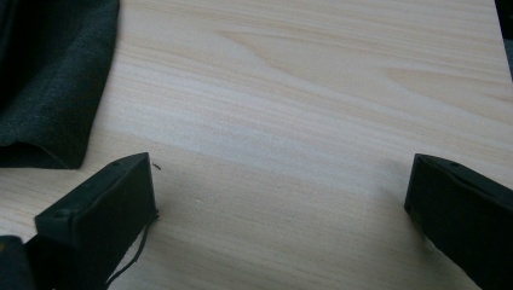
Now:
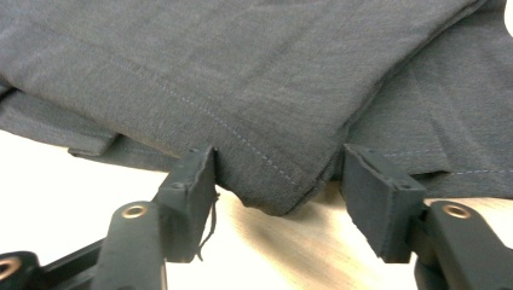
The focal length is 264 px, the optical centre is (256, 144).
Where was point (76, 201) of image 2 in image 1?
out of view
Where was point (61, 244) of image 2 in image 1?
out of view
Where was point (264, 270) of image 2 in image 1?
out of view
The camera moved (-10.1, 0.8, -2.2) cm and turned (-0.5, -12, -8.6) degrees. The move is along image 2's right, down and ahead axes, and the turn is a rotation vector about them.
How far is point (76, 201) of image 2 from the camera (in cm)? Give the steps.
Same point in image 1: out of view, so can't triangulate
Estimated depth ≈ 15.2 cm
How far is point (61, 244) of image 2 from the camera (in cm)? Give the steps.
Same point in image 1: out of view, so can't triangulate
Estimated depth ≈ 14.0 cm
